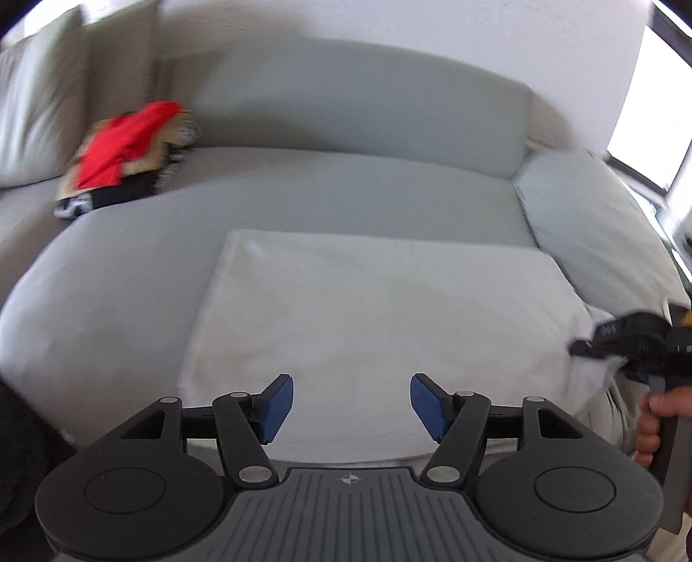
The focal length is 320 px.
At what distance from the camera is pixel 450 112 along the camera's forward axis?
1.883ft

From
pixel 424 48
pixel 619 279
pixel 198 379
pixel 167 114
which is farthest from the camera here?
pixel 424 48

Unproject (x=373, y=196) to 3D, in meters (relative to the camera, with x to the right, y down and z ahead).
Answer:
(0.032, -0.161, 0.472)

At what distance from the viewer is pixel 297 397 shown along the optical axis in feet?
0.73

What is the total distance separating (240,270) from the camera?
307mm

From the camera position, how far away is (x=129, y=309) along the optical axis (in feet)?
0.85

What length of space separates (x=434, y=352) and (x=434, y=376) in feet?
0.09

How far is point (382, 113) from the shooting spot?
58.8 cm

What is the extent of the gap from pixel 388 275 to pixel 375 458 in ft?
0.64

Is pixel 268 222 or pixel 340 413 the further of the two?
pixel 268 222

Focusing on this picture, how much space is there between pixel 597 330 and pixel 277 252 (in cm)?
34.3

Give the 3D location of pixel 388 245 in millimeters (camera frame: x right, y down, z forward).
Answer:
(44, -68, 382)

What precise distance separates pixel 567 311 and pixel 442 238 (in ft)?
0.63

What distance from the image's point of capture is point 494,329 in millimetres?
290

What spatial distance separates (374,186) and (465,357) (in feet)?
1.10

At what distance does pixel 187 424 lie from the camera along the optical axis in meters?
0.08

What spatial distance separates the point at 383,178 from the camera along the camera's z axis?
1.700 feet

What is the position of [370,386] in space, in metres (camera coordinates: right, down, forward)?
(0.013, 0.063, 0.235)

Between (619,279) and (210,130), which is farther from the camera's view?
(210,130)

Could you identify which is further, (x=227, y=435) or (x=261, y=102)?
(x=261, y=102)

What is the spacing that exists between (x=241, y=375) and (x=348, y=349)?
8.7 centimetres

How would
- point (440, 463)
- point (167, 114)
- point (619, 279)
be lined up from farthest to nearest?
point (167, 114) > point (619, 279) > point (440, 463)

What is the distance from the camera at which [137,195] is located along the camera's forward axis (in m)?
0.44
